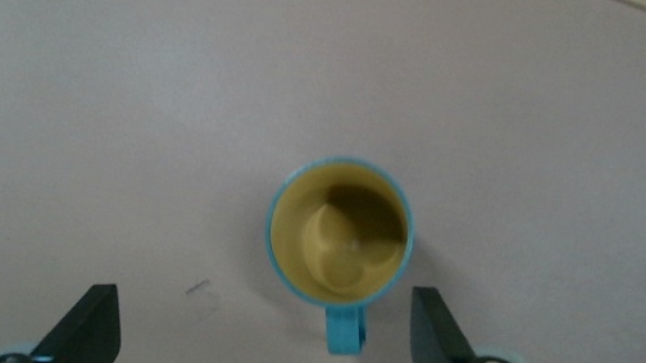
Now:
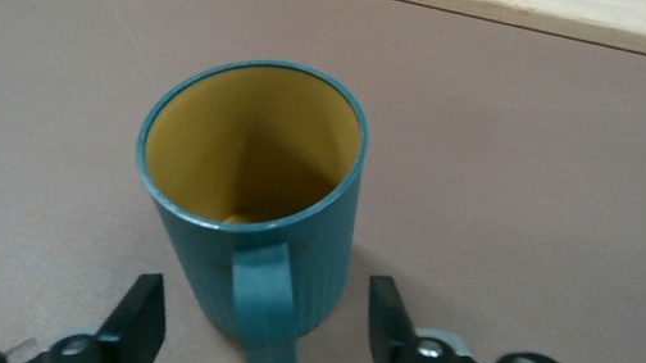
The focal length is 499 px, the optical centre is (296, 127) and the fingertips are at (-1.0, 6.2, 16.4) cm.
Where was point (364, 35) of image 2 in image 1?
[446, 5]
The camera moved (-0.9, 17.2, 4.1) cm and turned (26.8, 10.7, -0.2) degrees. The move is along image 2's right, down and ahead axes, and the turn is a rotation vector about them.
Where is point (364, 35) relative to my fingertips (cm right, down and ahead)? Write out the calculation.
Match in image 1: (446, 5)
Lens distortion: small
Without the rotation = (446, 5) rotated by (-26.8, -10.7, 0.2) degrees = (347, 244)
Disparity in y = 244 − 35 = 209 px
Pixels from centre = 244 − 127 = 117 px
Depth = (focal length × move down − pixels from centre × move ahead) ÷ disparity = (499 × 17.2 − 117 × 4.1) ÷ 209 = (8582.8 − 479.7) ÷ 209 = 8103.1 ÷ 209 = 38.8 cm
Right of the camera = (x − centre x) × depth ÷ focal length = (364 − 296) × 38.8 ÷ 499 = 5.3 cm
Down from the camera = (y − centre y) × depth ÷ focal length = (35 − 127) × 38.8 ÷ 499 = -7.2 cm
From the fingertips = (right, down, depth) − fingertips = (5.3, -7.2, 38.8) − (-1.0, 6.2, 16.4) = (6.3, -13.4, 22.4) cm
Is that point where the fingertips would close? no
